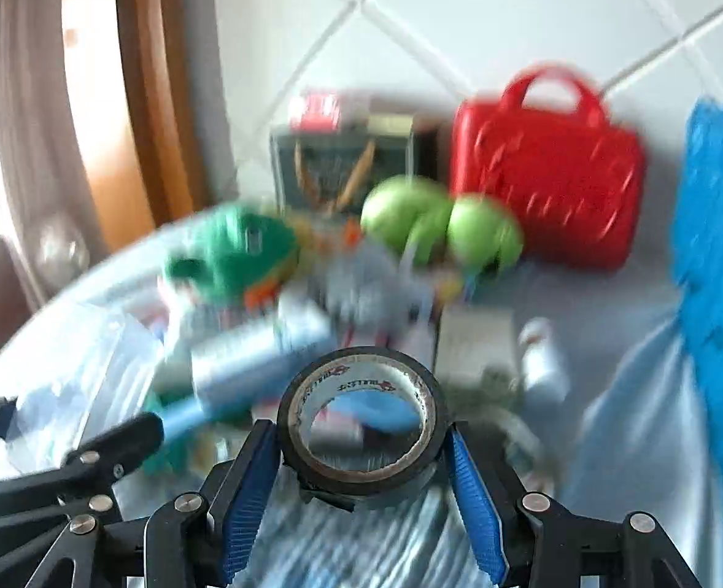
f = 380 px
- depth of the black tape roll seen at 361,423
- 27 cm from the camera.
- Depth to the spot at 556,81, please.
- I'd say 45 cm.
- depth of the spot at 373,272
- I'd estimate 36 cm.
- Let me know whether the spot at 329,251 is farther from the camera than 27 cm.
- Yes
